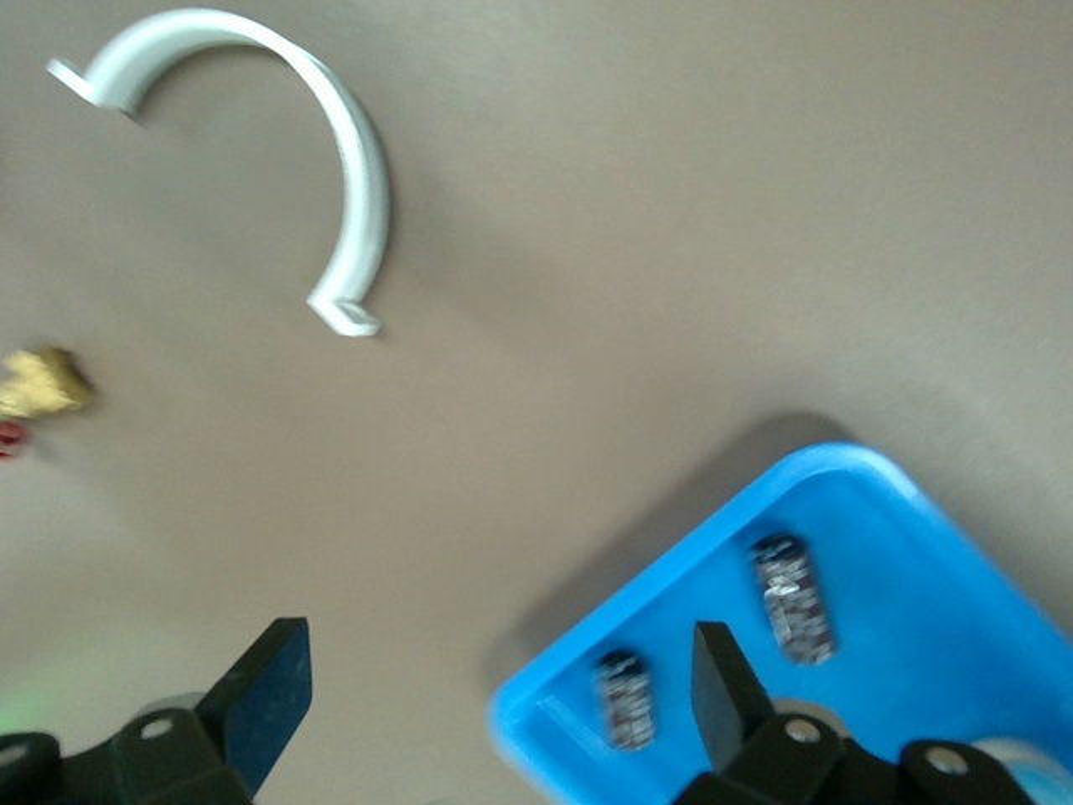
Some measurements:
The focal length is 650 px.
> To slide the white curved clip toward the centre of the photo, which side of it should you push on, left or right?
left
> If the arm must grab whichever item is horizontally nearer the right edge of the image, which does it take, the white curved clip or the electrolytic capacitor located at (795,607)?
the electrolytic capacitor
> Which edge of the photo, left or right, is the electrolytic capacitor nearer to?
right
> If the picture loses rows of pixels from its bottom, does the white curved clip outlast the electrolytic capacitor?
yes
